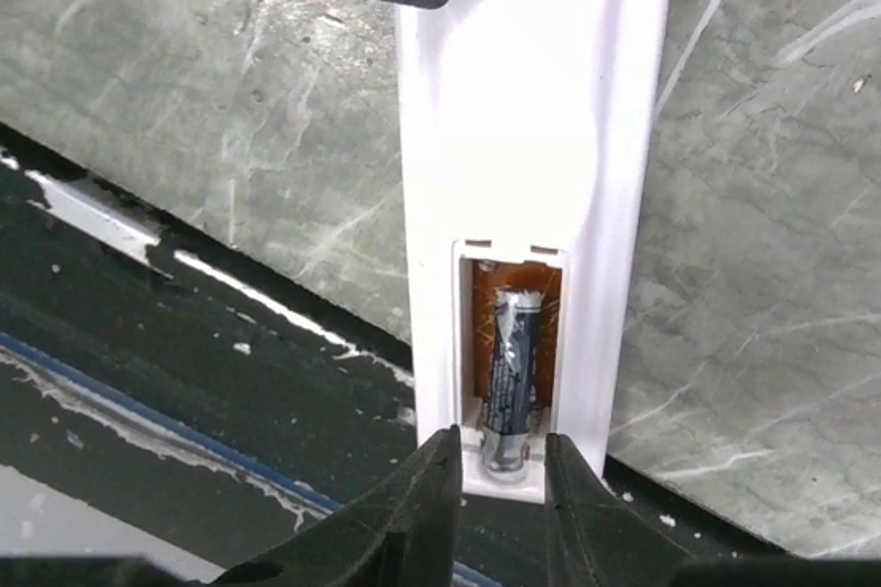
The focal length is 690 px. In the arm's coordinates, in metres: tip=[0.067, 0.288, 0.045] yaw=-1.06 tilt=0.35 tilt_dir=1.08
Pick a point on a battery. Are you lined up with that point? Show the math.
Battery: at (507, 424)
Where the gripper would land: (510, 416)
Gap right in the image ≈ -0.001 m
Gap up in the image ≈ -0.003 m
Image right, in the arm's axes = (cos(yaw), sin(yaw)) = (cos(-1.06), sin(-1.06)) = (0.489, -0.872)
Image up, in the arm's axes = (-sin(yaw), cos(yaw)) = (0.872, 0.489)
Move = gap right · image right + gap up · image up = -0.001 · (0.489, -0.872) + (-0.003) · (0.872, 0.489) = (-0.003, -0.001) m
Target = tip + move = (0.067, 0.288) + (-0.003, -0.001) = (0.064, 0.287) m
Length of the move = √((-0.003)² + (-0.001)²) = 0.003 m
Lined up (within 0.02 m)? 0.003 < 0.02, so yes
